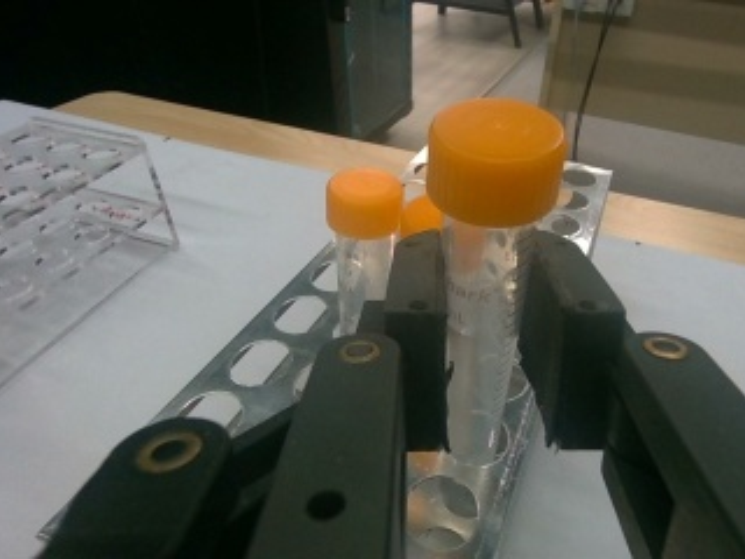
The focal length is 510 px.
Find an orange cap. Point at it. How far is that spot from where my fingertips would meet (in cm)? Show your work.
Where the fingertips would meet: pixel (486, 308), depth ≈ 11.2 cm
Orange cap: pixel (497, 136), depth ≈ 6.8 cm
Ahead = object depth − fingertip depth = 6.8 − 11.2 = -4.4 cm
Right of the fingertips ≈ -0.2 cm
Down from the fingertips ≈ -2.6 cm
Distance = √(ahead² + right² + down²) = √((-4.4)² + (-0.2)² + (-2.6)²) = 5.1 cm
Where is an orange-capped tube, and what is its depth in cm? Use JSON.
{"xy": [362, 189], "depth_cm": 13.5}
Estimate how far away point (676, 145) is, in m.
2.169
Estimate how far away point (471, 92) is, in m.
2.610
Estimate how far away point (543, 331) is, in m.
0.084
